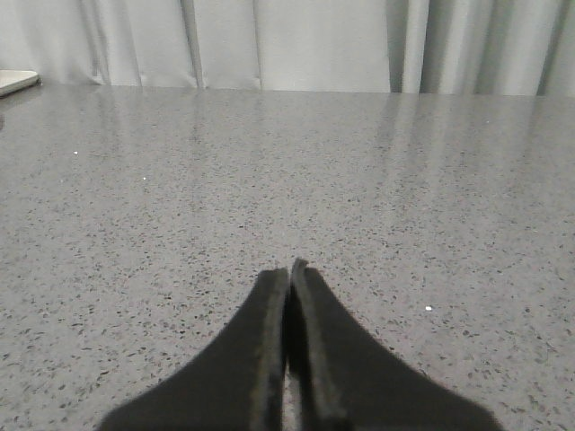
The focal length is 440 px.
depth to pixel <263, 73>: 67 cm
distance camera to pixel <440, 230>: 30 cm
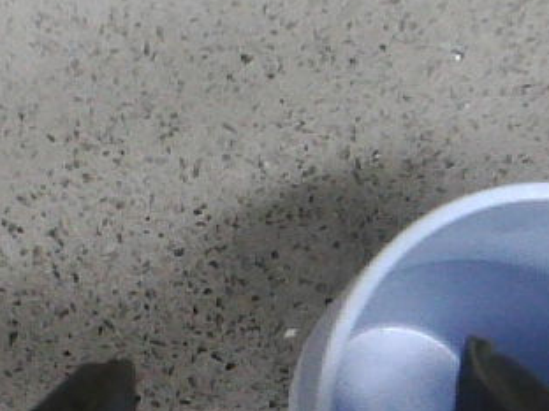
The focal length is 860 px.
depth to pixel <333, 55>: 25 cm
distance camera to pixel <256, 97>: 25 cm
